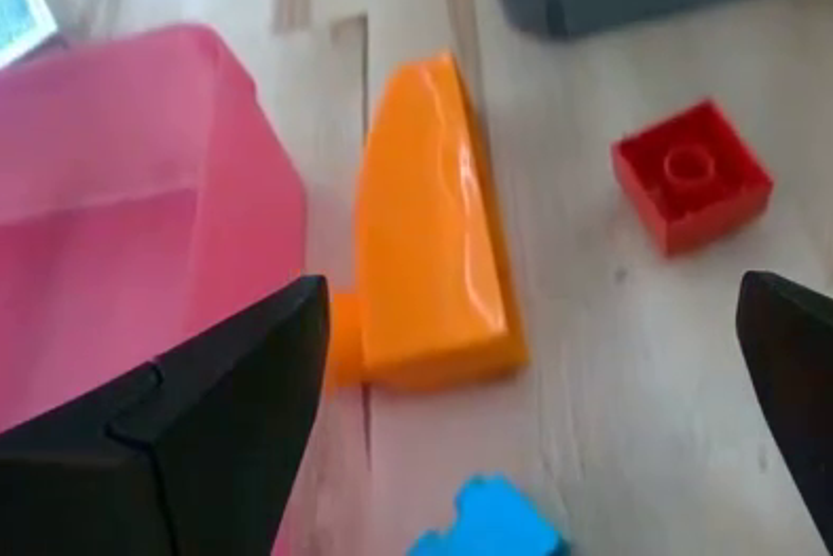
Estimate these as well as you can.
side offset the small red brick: Right 0.050 m.
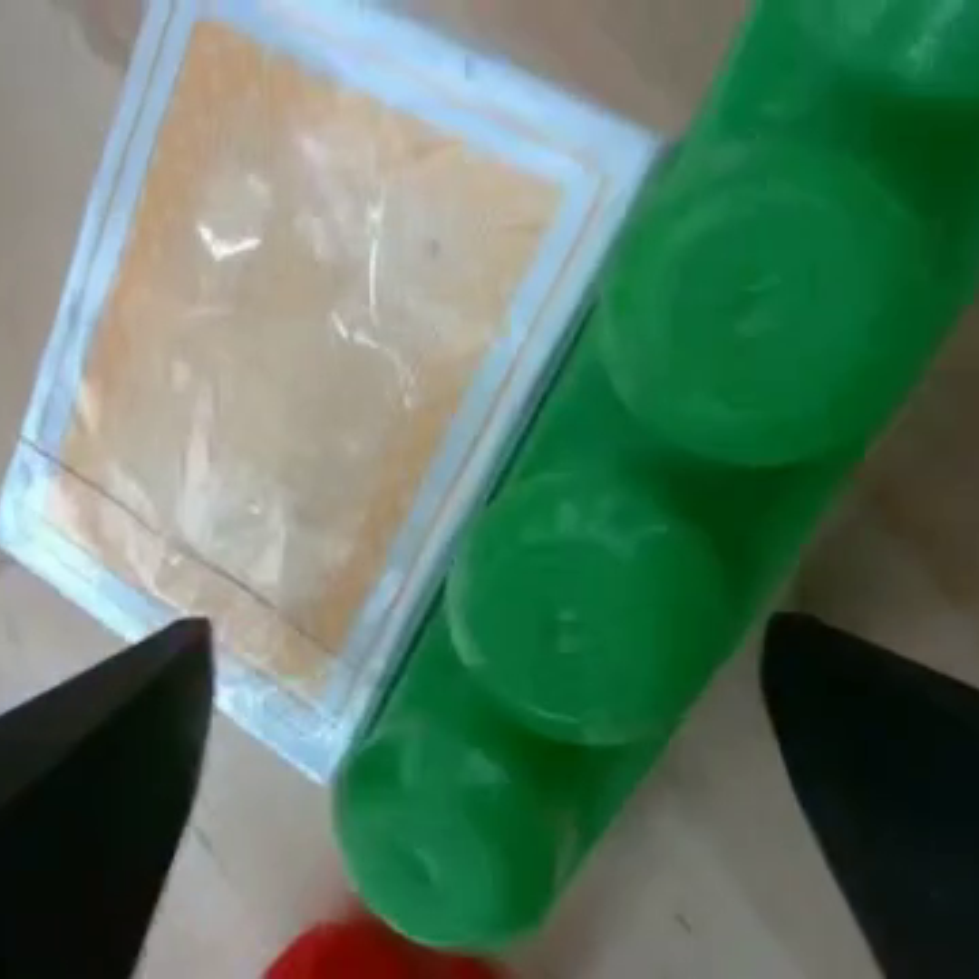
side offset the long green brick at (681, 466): Right 0.013 m.
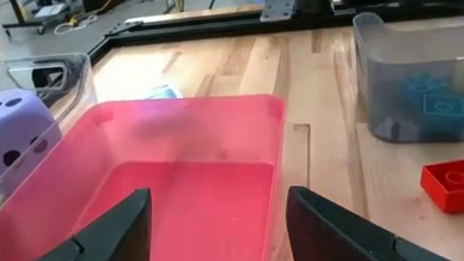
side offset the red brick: Right 0.177 m.
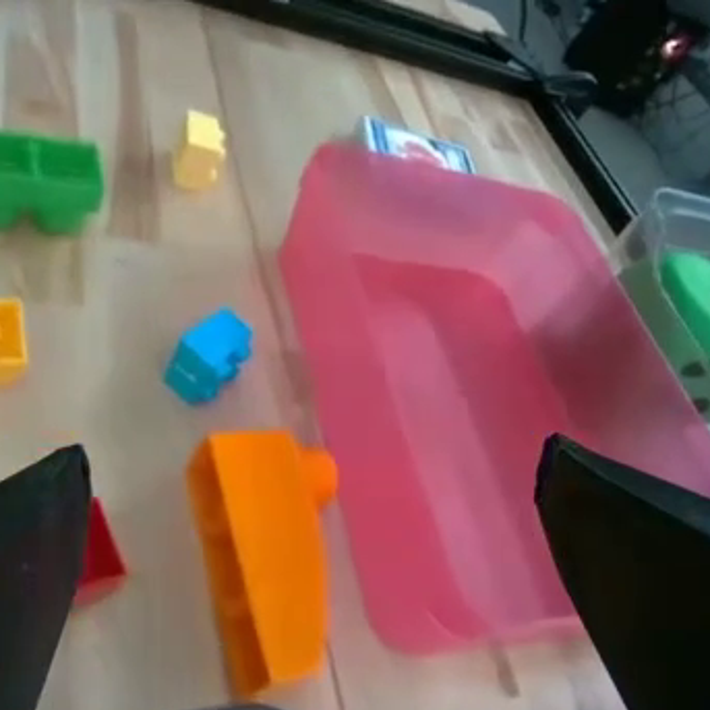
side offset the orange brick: Left 0.013 m.
